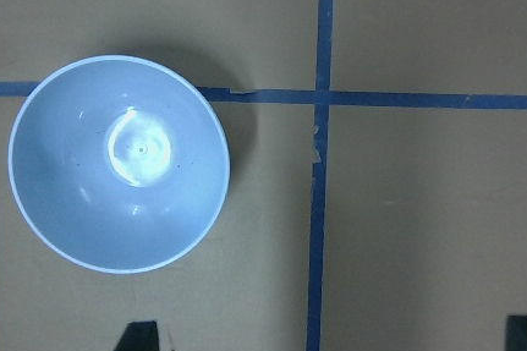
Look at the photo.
how wide is the blue bowl @ [119, 155], more than 10 inches? Answer yes or no.

no

